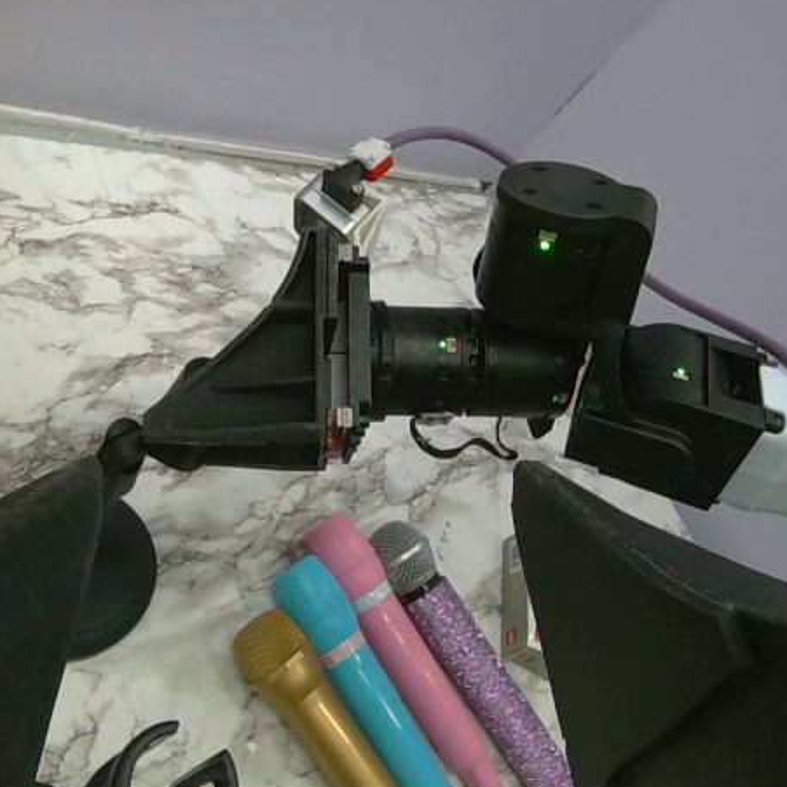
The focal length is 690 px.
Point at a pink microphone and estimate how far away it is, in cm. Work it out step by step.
Position in the image: (337, 541)
Endpoints: (390, 674), (428, 650)
Span in pixels = sqrt((428 - 390)**2 + (674 - 650)**2) = 45 px
True span ~ 3.3 cm
Distance from the camera = focal length * true span / span in pixels = 690 * 3.3 / 45 = 50.6 cm
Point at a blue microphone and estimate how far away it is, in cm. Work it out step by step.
Position in the image: (306, 590)
Endpoints: (344, 701), (385, 674)
Span in pixels = sqrt((385 - 344)**2 + (701 - 674)**2) = 49 px
True span ~ 3.3 cm
Distance from the camera = focal length * true span / span in pixels = 690 * 3.3 / 49 = 46.5 cm
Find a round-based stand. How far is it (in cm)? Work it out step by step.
Position in the image: (124, 571)
Endpoints: (103, 650), (139, 517)
Span in pixels = sqrt((139 - 103)**2 + (650 - 517)**2) = 138 px
True span ~ 8.5 cm
Distance from the camera = focal length * true span / span in pixels = 690 * 8.5 / 138 = 42.5 cm
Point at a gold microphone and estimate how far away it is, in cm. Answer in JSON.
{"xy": [280, 660], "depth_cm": 42.8}
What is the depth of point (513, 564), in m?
0.620
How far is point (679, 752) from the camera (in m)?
0.077
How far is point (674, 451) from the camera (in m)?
0.298
